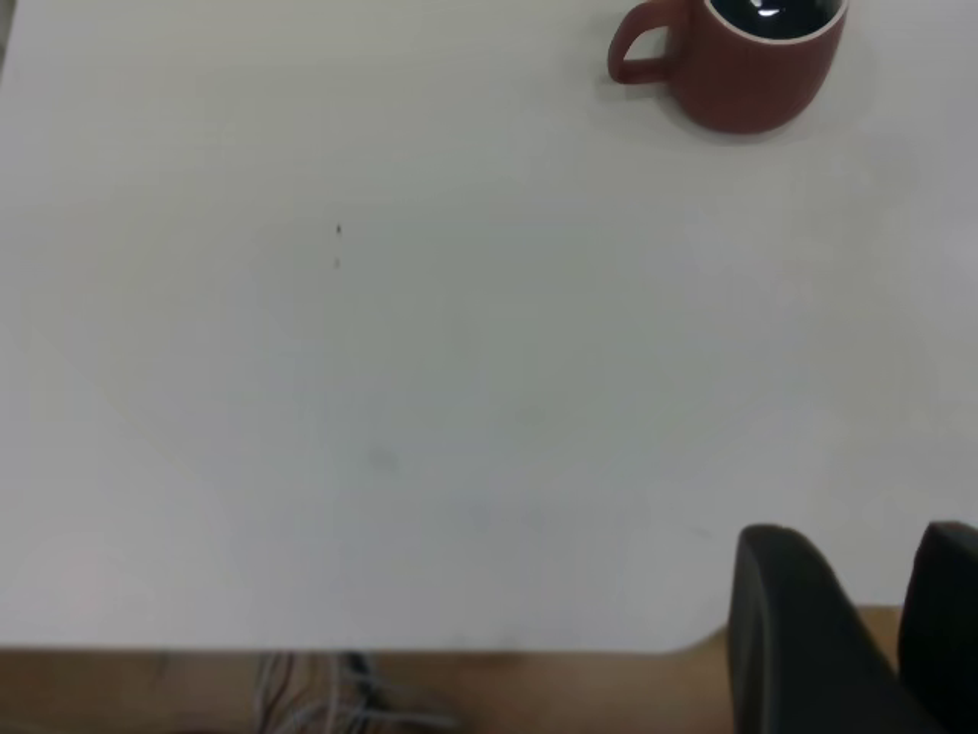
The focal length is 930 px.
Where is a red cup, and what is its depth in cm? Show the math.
Pixel: (744, 63)
Edges: (608, 67), (829, 67)
Apparent size = 829 − 608 = 221 px
Real size ≈ 11.8 cm
Distance from the camera = focal length × real size / apparent size = 930 × 11.8 / 221 = 49.7 cm
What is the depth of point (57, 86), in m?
0.572
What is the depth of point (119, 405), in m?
0.516
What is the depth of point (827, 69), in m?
0.518
